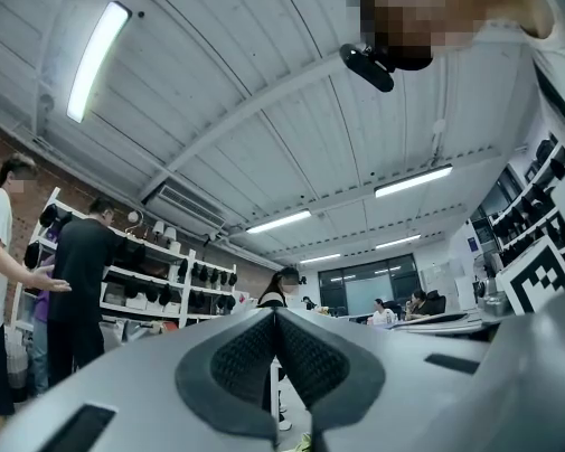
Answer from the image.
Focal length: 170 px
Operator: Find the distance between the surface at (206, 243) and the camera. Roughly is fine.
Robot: 3.1m
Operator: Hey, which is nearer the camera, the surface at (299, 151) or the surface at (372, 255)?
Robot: the surface at (299, 151)
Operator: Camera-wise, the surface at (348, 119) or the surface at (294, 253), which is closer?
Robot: the surface at (348, 119)
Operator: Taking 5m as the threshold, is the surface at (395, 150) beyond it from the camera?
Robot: nope
